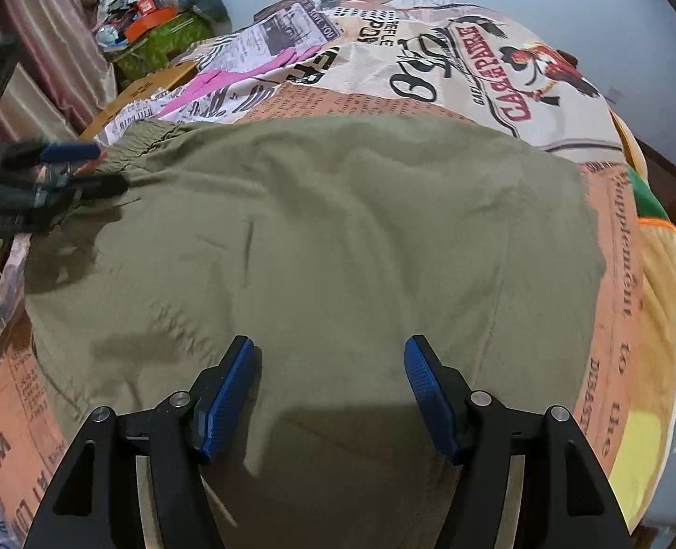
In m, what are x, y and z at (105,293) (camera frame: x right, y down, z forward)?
(-0.123, 0.011, 0.117)

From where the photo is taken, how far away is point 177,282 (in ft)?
0.413

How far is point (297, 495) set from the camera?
0.085 metres

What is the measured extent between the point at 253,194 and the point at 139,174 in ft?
0.316

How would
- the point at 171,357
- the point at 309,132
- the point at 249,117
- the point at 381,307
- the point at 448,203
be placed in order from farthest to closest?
the point at 249,117
the point at 309,132
the point at 448,203
the point at 381,307
the point at 171,357

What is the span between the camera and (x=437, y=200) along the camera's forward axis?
0.150m

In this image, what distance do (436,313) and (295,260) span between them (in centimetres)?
7.1

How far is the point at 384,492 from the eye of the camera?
86mm

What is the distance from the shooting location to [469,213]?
14.6cm

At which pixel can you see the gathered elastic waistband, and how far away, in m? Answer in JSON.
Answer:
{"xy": [149, 147], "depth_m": 0.178}

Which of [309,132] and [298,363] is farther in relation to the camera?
[309,132]

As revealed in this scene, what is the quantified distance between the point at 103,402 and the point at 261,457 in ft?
0.264

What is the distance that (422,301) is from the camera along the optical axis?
0.129m

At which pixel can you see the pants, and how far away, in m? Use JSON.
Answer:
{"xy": [337, 243], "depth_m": 0.142}

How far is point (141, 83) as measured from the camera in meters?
0.607

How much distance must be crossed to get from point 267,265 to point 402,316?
0.068m

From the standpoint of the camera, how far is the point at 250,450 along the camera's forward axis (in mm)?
93

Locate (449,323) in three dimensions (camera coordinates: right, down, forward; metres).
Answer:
(0.051, 0.022, 0.124)

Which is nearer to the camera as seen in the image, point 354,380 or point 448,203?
point 354,380
